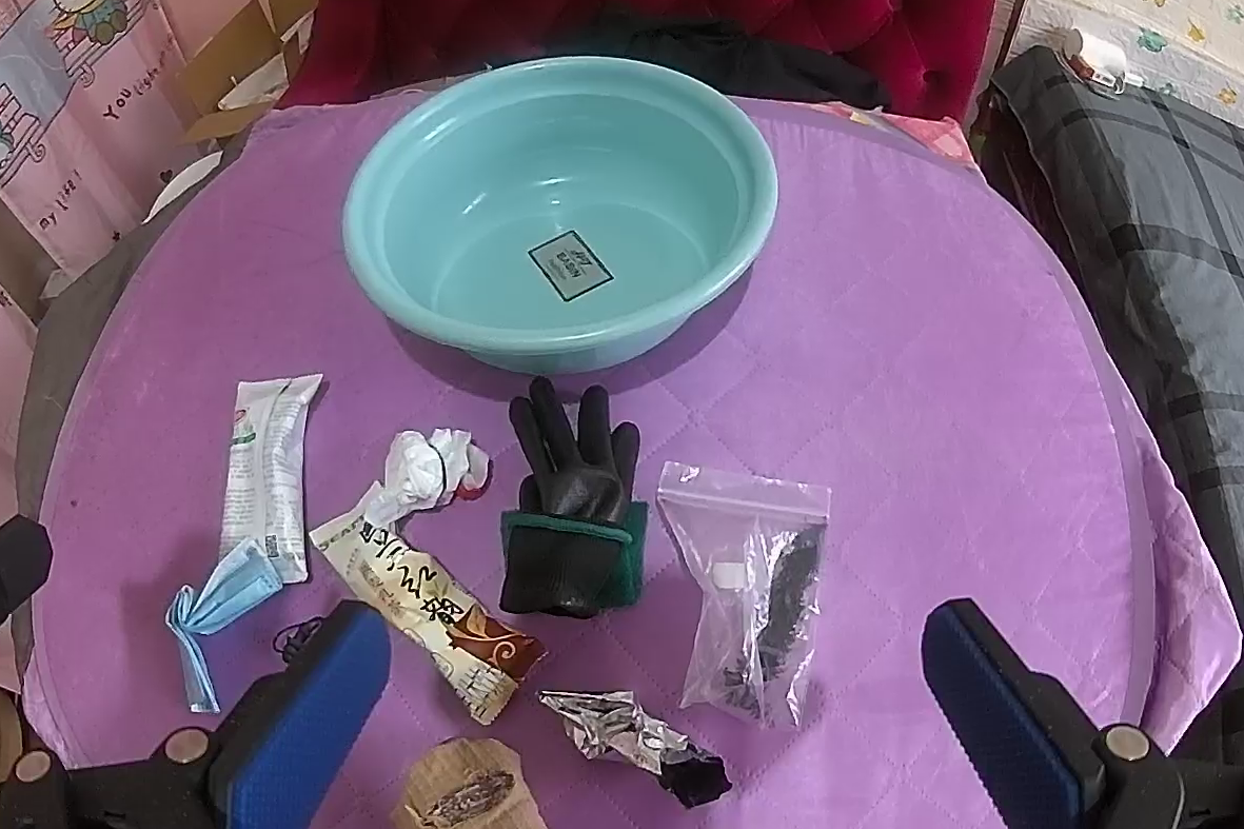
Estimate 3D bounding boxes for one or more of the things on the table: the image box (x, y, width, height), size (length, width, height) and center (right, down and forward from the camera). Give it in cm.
- crumpled silver foil wrapper: [538, 690, 192, 117]; [10.0, 3.7, 3.6]; [0.3, 16.1, 29.1] cm
- black glove: [500, 377, 139, 241]; [13.5, 7.3, 5.0]; [-2.7, 4.3, 34.6] cm
- crumpled white tissue: [363, 428, 127, 100]; [7.5, 4.1, 3.8]; [-11.6, 3.5, 36.2] cm
- white plastic packet: [219, 374, 103, 210]; [13.0, 7.0, 2.6]; [-22.8, 3.9, 37.2] cm
- clear plastic zip bag: [657, 462, 174, 265]; [13.4, 9.4, 2.7]; [6.0, 9.4, 32.8] cm
- light blue plastic basin: [342, 58, 435, 316]; [27.1, 26.6, 9.0]; [-4.1, -13.3, 41.5] cm

